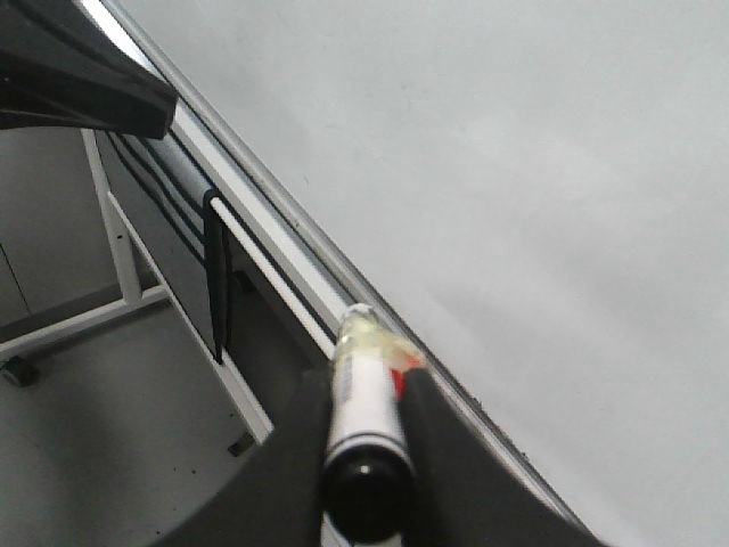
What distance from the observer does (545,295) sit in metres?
0.227

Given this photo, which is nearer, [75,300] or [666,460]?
[666,460]

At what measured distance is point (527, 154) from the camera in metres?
0.209

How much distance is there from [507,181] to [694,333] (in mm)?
84

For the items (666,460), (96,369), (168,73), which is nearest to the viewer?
(666,460)

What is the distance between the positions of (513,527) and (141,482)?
116.0 centimetres

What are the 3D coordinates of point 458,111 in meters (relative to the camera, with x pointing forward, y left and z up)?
(0.229, -0.037, 0.062)

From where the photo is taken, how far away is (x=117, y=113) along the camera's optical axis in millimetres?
232

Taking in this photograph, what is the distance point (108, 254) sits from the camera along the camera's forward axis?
3.738 feet

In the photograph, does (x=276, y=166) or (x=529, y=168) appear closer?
(x=529, y=168)

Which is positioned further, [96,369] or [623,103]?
[96,369]

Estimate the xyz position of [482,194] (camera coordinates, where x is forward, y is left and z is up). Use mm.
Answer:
(235, -48, 28)

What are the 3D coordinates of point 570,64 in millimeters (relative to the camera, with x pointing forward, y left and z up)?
(183, -65, 64)

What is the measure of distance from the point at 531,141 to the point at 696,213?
0.062 meters

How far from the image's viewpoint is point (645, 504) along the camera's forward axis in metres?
0.223

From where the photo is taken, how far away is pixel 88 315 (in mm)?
1217

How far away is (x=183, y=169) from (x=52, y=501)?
0.783 metres

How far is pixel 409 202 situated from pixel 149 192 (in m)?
0.507

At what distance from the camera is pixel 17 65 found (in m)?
0.210

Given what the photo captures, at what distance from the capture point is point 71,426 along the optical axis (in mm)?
1117

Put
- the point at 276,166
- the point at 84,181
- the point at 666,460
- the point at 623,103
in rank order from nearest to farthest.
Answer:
1. the point at 623,103
2. the point at 666,460
3. the point at 276,166
4. the point at 84,181

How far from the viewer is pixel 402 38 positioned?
0.792 feet
